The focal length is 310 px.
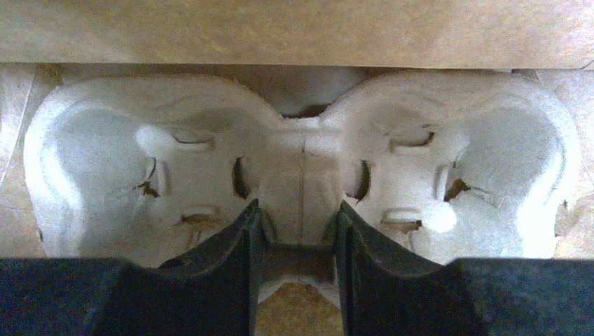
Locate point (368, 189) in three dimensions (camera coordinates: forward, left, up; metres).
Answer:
(0.154, -0.033, -0.008)

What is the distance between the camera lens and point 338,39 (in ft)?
0.341

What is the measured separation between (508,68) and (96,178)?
0.175 m

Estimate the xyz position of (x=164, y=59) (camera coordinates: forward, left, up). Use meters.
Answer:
(0.111, 0.051, 0.042)

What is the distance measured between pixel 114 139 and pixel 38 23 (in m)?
0.047

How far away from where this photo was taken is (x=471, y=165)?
0.476 feet

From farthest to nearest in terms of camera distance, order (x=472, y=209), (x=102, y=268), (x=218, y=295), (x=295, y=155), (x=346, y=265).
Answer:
(x=472, y=209)
(x=295, y=155)
(x=346, y=265)
(x=218, y=295)
(x=102, y=268)

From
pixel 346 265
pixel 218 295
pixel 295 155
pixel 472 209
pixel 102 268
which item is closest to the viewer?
pixel 102 268

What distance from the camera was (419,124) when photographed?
0.440 feet

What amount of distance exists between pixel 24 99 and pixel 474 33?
0.176m

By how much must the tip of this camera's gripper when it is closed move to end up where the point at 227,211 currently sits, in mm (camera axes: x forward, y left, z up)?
(6, 37, -4)

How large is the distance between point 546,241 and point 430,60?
9.4 centimetres

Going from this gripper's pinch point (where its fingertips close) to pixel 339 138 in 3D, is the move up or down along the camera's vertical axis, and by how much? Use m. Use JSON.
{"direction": "up", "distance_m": 0.029}

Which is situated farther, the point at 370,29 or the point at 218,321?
the point at 370,29

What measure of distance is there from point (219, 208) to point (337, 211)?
0.064 meters

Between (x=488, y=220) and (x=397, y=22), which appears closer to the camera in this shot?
(x=397, y=22)

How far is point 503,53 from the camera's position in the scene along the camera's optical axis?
0.358 feet

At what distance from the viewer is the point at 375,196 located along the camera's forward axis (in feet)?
0.505

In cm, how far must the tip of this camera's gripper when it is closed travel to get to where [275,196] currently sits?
2.9

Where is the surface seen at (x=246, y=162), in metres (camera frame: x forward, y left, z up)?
(0.148, 0.027, 0.005)

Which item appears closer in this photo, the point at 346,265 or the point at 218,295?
the point at 218,295

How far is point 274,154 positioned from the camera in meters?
0.123

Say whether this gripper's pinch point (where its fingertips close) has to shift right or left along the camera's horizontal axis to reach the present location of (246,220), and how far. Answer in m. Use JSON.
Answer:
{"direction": "left", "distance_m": 0.019}

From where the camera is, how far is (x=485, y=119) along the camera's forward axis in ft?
0.423

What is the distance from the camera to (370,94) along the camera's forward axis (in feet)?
0.391

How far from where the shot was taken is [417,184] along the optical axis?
15.5 cm

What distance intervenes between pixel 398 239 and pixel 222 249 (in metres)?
0.101
